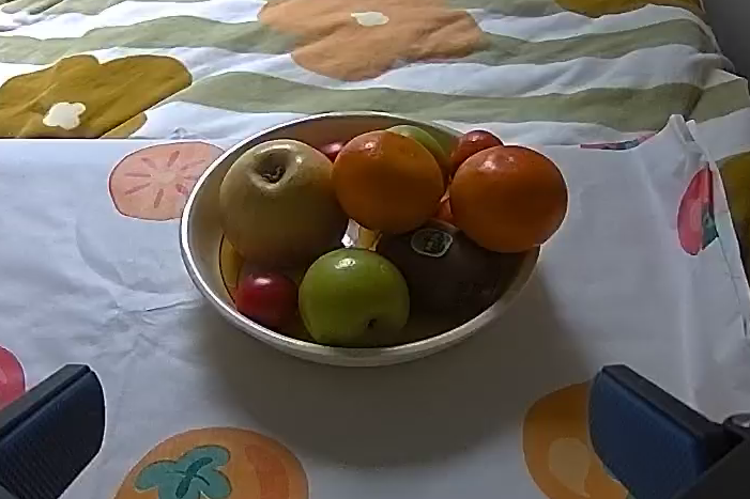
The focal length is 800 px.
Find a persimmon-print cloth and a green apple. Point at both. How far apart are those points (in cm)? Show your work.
Persimmon-print cloth: pixel (249, 466), depth: about 35.8 cm
Green apple: pixel (350, 293), depth: about 37.7 cm
Offset across the image: about 9.4 cm
Depth offset = 37.7 - 35.8 = 1.9 cm
Straight-line distance = sqrt(offset across the image^2 + depth offset^2) = sqrt(9.4^2 + 1.9^2) = 9.6 cm
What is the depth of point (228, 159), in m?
0.482
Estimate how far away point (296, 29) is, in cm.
101.7
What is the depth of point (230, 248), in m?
0.456
